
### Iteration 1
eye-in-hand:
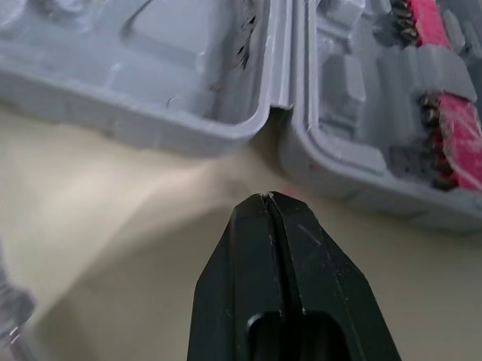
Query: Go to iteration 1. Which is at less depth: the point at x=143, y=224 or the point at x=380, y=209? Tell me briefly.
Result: Closer: the point at x=143, y=224
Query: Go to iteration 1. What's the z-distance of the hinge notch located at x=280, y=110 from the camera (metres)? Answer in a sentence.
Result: It's 0.113m away.

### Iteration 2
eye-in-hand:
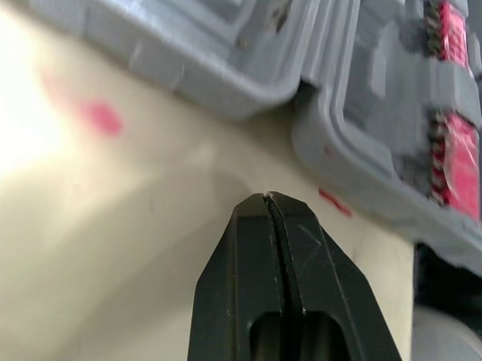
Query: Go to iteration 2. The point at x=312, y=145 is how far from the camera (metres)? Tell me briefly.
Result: Around 0.100m.
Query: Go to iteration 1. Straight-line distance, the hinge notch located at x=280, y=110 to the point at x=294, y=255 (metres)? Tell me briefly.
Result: Somewhere around 0.060m.
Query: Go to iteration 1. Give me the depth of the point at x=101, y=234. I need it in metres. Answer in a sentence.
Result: The point at x=101, y=234 sits about 0.088m away.
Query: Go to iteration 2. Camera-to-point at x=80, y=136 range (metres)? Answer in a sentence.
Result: The depth is 0.082m.
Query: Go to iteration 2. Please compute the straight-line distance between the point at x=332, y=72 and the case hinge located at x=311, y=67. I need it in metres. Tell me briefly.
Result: About 0.007m apart.
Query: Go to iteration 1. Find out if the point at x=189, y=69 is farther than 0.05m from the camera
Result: Yes
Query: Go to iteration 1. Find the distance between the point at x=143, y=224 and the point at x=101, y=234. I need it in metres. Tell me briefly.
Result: Estimated: 0.011m.
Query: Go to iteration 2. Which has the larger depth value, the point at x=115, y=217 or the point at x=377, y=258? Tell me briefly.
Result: Farther: the point at x=377, y=258
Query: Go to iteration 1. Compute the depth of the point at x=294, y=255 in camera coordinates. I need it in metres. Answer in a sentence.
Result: Its depth is about 0.065m.
